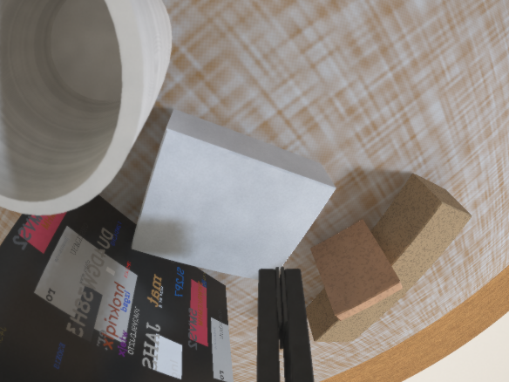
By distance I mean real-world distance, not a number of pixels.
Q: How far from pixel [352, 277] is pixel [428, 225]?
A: approximately 0.054 metres
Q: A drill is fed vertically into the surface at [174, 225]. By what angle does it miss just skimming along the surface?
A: approximately 90°
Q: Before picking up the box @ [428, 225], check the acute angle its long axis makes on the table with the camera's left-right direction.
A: approximately 65°
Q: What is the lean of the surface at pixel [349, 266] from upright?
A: approximately 0°
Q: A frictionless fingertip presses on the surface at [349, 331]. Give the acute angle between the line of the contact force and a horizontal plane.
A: approximately 90°
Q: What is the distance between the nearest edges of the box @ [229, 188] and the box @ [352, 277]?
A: approximately 0.028 metres
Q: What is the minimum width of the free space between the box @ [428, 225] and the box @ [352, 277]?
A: approximately 0.006 metres
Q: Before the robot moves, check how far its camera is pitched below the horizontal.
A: approximately 55°
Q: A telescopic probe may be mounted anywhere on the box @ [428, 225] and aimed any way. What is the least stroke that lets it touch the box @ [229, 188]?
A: approximately 0.065 metres
